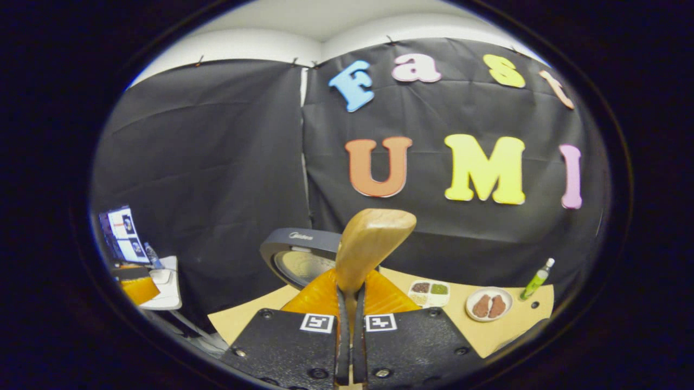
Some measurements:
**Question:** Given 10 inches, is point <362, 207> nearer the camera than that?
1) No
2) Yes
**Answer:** 1

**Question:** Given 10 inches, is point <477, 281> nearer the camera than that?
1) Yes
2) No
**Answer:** 2

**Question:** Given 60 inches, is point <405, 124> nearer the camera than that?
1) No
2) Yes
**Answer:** 2

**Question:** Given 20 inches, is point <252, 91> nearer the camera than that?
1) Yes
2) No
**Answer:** 2

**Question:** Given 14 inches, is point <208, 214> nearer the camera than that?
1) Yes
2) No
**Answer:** 2

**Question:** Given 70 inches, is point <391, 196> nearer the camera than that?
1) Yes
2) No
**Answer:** 1

